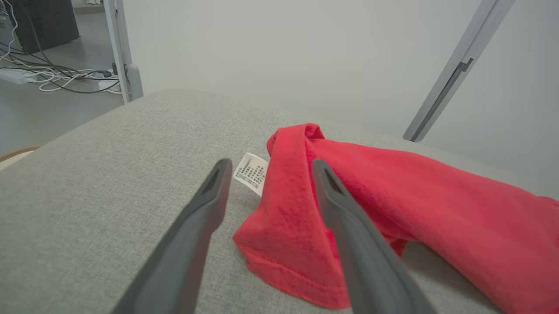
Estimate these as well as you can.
The camera's distance to the spot at (57, 80) is greater than its distance to the spot at (139, 234) by 94.7 cm.
The camera's distance to the folded red hem at (279, 226) is greater than its distance to the spot at (337, 220) by 6.5 cm.
The camera's distance to the spot at (298, 50) is greater than its distance to the spot at (338, 278) by 46.6 cm.
